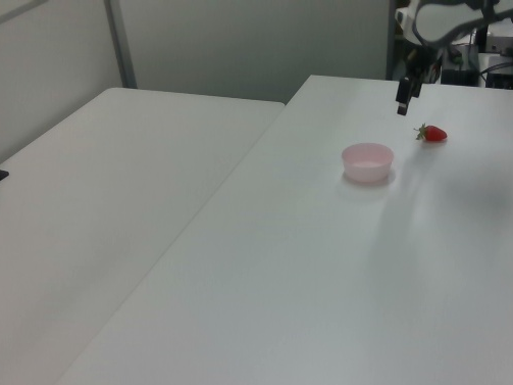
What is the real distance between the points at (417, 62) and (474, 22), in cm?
24.2
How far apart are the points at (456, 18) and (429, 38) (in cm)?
6.2
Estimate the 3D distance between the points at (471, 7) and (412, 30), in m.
0.212
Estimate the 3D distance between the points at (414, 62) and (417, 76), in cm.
4.2
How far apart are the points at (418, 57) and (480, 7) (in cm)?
25.6
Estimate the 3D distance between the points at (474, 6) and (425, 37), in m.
0.109
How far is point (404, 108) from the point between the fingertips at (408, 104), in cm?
5.8
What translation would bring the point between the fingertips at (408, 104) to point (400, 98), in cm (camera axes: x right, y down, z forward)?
-3.5, 0.4, -7.8
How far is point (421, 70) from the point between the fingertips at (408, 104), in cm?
9.0
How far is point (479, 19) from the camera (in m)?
1.084
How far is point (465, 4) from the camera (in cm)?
108.7
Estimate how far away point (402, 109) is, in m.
1.405
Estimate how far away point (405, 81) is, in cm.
133.8
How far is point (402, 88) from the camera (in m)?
1.351
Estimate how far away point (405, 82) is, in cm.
133.9
